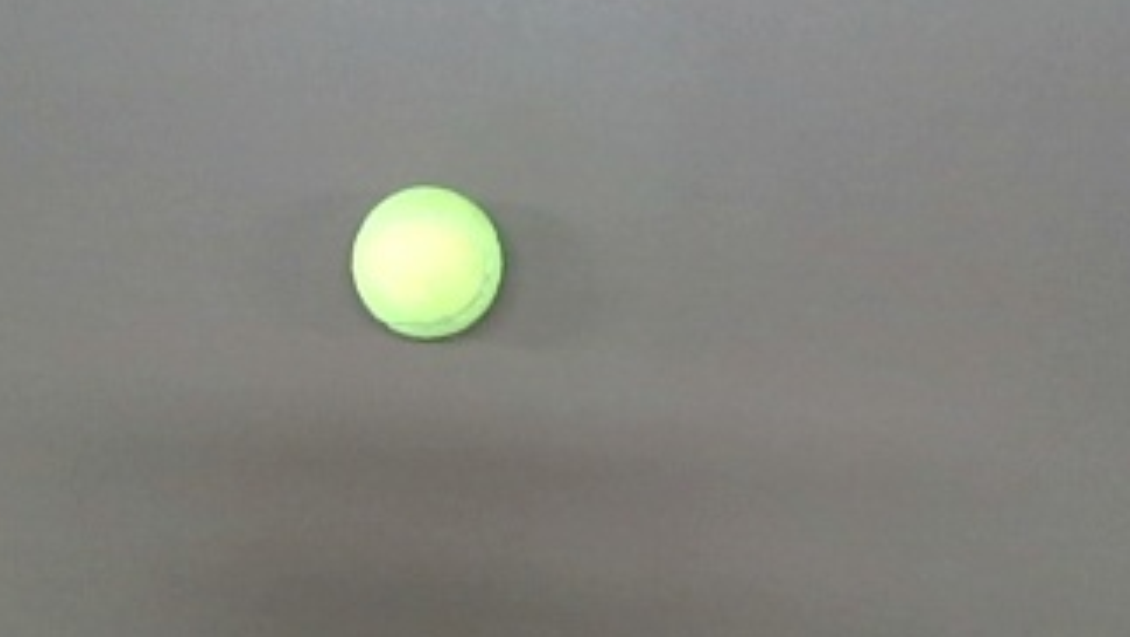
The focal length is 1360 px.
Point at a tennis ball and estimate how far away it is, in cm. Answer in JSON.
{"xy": [428, 246], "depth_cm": 57.8}
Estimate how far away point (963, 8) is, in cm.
61.7
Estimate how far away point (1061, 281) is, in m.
0.628
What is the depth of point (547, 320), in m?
0.631
